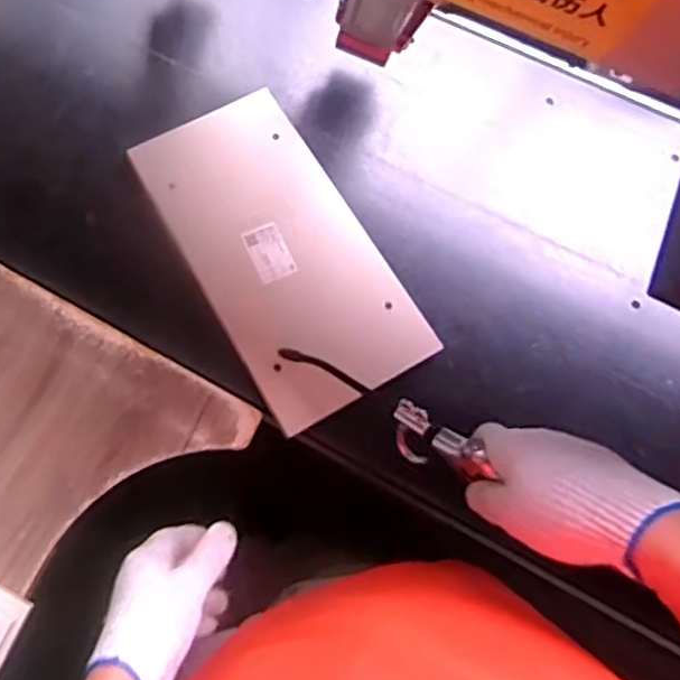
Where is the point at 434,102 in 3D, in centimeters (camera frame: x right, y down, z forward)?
(11.5, -30.5, 88.0)

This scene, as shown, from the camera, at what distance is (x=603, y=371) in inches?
31.86

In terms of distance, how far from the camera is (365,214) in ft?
2.56

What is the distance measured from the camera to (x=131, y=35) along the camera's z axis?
78.5cm

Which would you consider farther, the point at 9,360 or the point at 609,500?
the point at 9,360

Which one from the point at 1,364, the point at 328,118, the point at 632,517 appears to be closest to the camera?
the point at 632,517

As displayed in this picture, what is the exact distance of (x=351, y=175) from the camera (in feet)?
2.59

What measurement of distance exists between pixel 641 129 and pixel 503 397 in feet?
1.19

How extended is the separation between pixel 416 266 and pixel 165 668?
0.45 m

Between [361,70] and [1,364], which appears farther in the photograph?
[361,70]

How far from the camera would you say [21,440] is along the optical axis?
656 mm

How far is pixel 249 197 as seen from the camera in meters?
0.73

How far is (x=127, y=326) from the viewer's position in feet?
2.31

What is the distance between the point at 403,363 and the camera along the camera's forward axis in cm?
73.2

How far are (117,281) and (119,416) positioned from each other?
14.1cm

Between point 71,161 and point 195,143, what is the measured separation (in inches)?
5.61

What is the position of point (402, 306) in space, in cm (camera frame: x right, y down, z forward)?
(5.7, -4.0, 74.6)

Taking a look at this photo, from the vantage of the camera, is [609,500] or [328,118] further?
[328,118]

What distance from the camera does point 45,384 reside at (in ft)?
2.19

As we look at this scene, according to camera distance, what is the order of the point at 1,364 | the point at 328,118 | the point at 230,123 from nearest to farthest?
the point at 1,364
the point at 230,123
the point at 328,118

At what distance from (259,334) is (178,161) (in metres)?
0.21

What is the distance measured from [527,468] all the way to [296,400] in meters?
0.23

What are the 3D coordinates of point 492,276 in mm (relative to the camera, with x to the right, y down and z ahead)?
(156, -76, 798)
